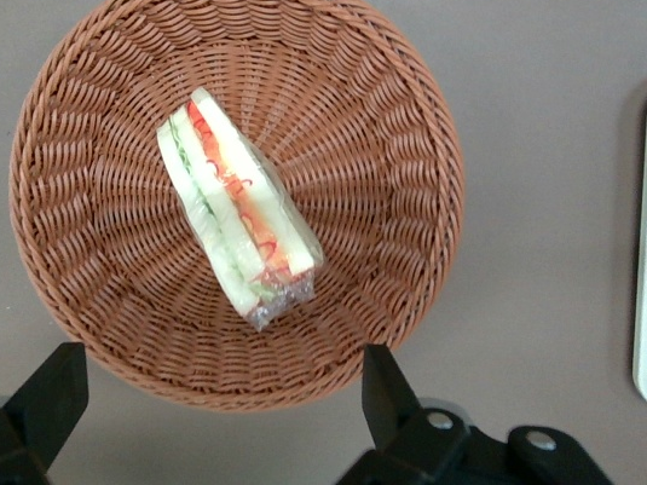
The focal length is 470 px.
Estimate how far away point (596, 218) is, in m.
0.352
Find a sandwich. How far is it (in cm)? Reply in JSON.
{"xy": [234, 207], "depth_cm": 25.5}
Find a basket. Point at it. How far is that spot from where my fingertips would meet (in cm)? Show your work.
Where the fingertips would meet: at (228, 351), depth ~ 16.3 cm
Basket: at (91, 146), depth ~ 33.6 cm
Forward = object depth - fingertip depth = 33.6 - 16.3 = 17.3 cm
Right of the fingertips ~ -11.1 cm
Down from the fingertips ~ -9.1 cm
Straight-line distance = sqrt(forward**2 + right**2 + down**2) = sqrt(17.3**2 + (-11.1)**2 + (-9.1)**2) = 22.5 cm
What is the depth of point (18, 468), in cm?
8.3
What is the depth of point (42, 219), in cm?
31.5
